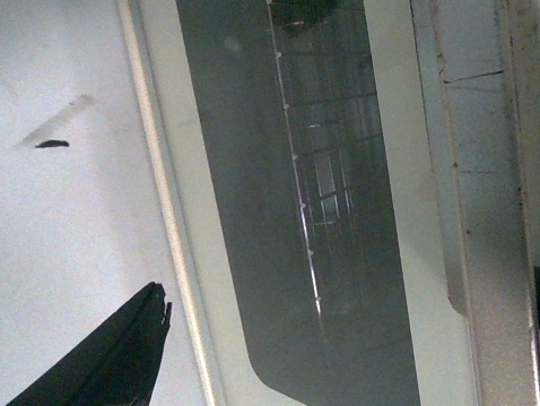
what is distance between pixel (501, 46) and pixel (48, 308)
Give it in m. Reply in plain English. Answer: The distance is about 0.209m.
Measure how far pixel (446, 117) and pixel (79, 366) are from each other. Give it in m. Reply in plain English. Answer: About 0.080m, straight-line.
Given pixel (454, 355) and pixel (207, 277), return the one closer to the camera. Reply in plain English. Answer: Pixel (454, 355), I think.
How far into the scene is pixel (446, 117), counting from the camera? Give it in m. Reply in plain English. Answer: Depth: 0.087m.
How far would I have to move to get from pixel (79, 129) to pixel (454, 355) in a straight line? Give it in m. Reply in plain English. Answer: My estimate is 0.188m.
Which one is more in the foreground, pixel (48, 308) or pixel (501, 46)? Reply in plain English. Answer: Pixel (501, 46) is nearer.
Between pixel (79, 129) and pixel (79, 366), which is at greater depth? Reply in plain English. Answer: The farther one is pixel (79, 129).
